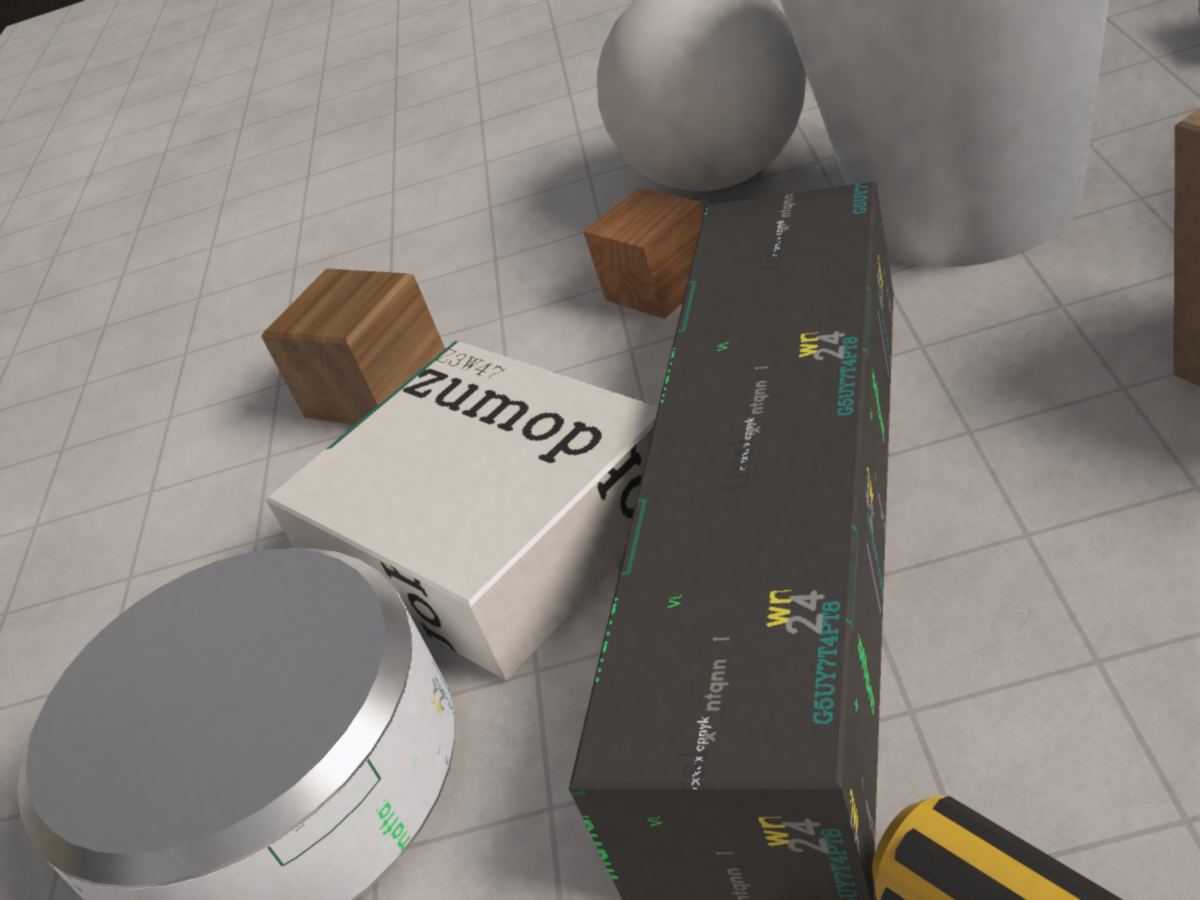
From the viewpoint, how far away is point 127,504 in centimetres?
38.6

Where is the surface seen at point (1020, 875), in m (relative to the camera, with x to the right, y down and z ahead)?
(0.065, 0.066, 0.202)

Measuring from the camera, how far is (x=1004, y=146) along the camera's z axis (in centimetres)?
33.2

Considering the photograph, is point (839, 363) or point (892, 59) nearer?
point (839, 363)

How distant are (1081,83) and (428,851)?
245 millimetres

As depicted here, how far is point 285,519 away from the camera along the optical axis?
0.32 meters

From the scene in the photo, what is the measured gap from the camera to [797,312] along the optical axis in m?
0.30

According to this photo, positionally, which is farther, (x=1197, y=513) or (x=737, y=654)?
(x=1197, y=513)

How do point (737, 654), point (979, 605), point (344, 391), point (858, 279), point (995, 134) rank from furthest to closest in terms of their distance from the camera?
point (344, 391), point (995, 134), point (858, 279), point (979, 605), point (737, 654)

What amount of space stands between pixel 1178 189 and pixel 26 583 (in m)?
0.31

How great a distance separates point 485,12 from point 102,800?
1.517ft

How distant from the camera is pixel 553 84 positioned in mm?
533

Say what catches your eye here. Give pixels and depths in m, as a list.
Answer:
- cube (646, 250): 0.368 m

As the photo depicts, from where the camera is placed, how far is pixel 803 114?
45.5cm

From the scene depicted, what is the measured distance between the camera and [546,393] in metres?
0.33

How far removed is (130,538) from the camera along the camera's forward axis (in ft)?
1.22

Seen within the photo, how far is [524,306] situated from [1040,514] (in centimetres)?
18.2

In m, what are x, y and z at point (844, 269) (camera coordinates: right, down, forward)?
(0.058, -0.043, 0.311)
